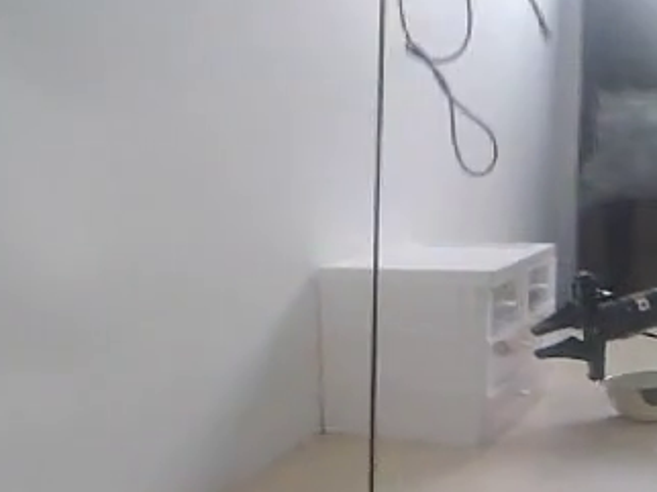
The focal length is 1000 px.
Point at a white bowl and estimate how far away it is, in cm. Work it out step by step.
Pixel: (647, 390)
Edges: (647, 370), (647, 421)
Span in the image = 421 − 370 = 51 px
Real span ≈ 7.4 cm
Depth = focal length × real span / span in the image = 1000 × 7.4 / 51 = 145.1 cm
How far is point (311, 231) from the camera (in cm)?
130.8
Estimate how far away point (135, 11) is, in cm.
93.8
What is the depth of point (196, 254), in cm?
107.8
